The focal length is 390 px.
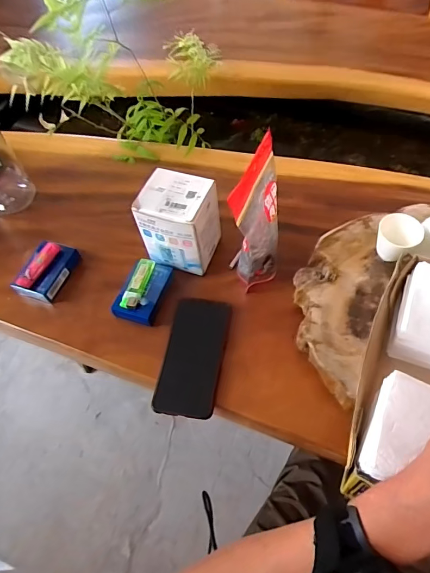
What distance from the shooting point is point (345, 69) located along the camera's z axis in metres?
0.89

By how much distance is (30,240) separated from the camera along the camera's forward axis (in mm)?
747

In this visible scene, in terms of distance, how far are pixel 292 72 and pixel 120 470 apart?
1132mm

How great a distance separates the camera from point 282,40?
913 millimetres

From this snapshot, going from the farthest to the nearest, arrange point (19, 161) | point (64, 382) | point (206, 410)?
point (64, 382), point (19, 161), point (206, 410)

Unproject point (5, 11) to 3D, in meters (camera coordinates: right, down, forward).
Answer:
(-0.579, -0.761, 1.212)

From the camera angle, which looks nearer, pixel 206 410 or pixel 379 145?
pixel 206 410

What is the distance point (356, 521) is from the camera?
0.835ft

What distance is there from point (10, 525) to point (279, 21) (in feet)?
4.84

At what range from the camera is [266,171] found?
0.48 meters

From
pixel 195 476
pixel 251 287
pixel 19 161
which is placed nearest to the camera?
pixel 251 287

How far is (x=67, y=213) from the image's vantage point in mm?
740

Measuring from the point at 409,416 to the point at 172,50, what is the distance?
827mm

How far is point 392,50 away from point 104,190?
2.286ft

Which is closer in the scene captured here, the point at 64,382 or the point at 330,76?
the point at 330,76

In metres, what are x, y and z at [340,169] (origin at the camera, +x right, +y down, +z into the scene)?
(0.222, -0.204, 0.695)

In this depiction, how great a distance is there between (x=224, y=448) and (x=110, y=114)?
35.44 inches

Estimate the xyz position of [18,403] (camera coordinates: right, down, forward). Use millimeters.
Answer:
(-641, 389, 1310)

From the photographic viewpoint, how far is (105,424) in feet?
3.99

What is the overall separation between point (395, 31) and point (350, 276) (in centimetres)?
69.8

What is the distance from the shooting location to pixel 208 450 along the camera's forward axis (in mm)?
1130

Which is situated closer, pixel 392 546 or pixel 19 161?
pixel 392 546

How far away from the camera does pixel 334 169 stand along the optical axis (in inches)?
27.48
